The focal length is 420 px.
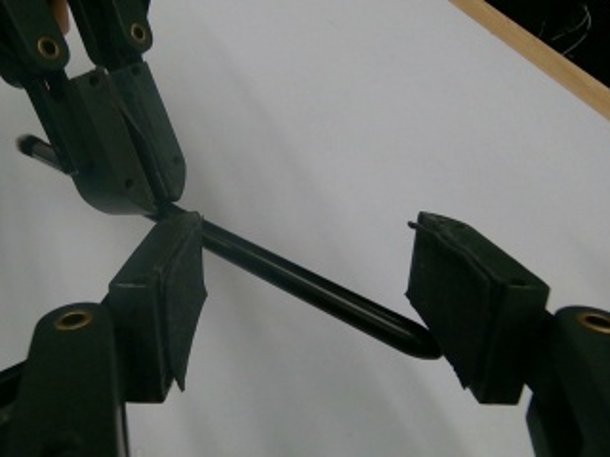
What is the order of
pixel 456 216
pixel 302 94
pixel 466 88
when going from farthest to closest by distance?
pixel 466 88 > pixel 302 94 > pixel 456 216

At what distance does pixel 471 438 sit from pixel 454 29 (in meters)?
0.38

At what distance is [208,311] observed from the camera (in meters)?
0.20

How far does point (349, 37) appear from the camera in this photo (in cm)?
37.4

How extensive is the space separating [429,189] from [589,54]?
1.76m

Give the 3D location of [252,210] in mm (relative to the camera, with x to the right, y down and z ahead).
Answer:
(-31, -10, 240)

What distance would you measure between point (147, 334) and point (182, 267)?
16 millimetres

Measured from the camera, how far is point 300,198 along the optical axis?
252 millimetres

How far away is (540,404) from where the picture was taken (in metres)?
0.07

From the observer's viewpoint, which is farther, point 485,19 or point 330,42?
point 485,19

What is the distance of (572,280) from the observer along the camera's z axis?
10.19 inches

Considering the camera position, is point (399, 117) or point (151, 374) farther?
point (399, 117)

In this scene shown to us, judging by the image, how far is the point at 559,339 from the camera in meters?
0.07

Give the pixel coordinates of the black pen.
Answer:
(298, 277)

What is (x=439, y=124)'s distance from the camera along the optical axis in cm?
32.4

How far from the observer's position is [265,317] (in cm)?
20.3

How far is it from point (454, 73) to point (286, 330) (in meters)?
0.29

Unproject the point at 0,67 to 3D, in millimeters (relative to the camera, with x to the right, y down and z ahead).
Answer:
(-76, -40, 97)
